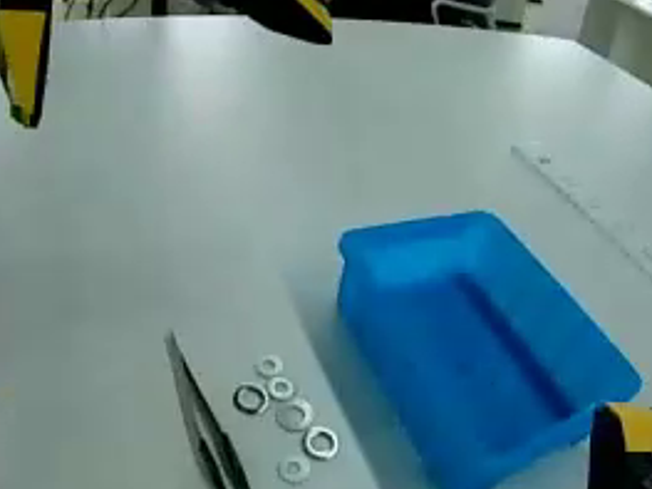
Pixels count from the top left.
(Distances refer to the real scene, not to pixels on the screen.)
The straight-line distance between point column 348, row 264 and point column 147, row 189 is nineteen centimetres.
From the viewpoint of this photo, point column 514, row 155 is fifty-five centimetres away.
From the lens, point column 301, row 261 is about thirty-six centimetres away.
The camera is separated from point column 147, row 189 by forty centimetres.
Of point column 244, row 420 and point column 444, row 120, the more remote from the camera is point column 444, row 120.
